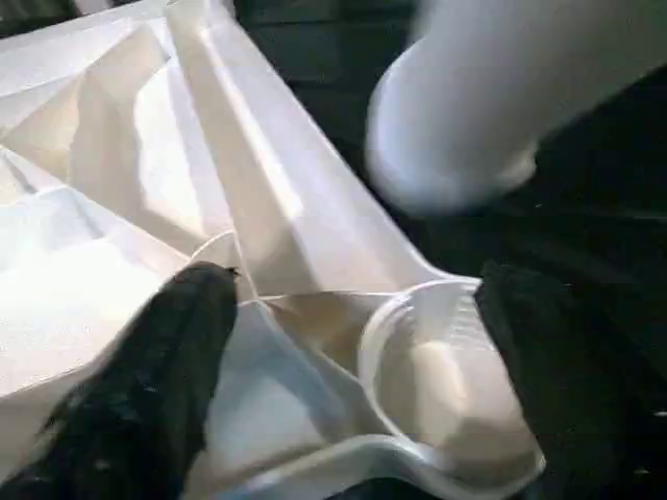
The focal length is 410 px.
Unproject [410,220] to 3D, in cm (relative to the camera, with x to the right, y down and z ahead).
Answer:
(3.6, -1.6, 19.3)

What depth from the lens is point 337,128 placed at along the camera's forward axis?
0.266 metres

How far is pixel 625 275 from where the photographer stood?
0.497ft

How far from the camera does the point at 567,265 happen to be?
0.528 feet

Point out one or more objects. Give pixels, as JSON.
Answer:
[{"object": "corner socket", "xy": [443, 385]}]

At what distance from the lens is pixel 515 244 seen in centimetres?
17.3

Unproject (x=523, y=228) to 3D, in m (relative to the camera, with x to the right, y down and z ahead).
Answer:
(0.083, -0.011, 0.178)

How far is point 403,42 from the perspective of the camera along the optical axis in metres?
0.355

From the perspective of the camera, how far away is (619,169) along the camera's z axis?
190 mm

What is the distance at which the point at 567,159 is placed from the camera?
20.2 centimetres

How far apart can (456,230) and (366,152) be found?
0.084 metres

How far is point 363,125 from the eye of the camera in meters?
0.264

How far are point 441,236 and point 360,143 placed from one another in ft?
0.311
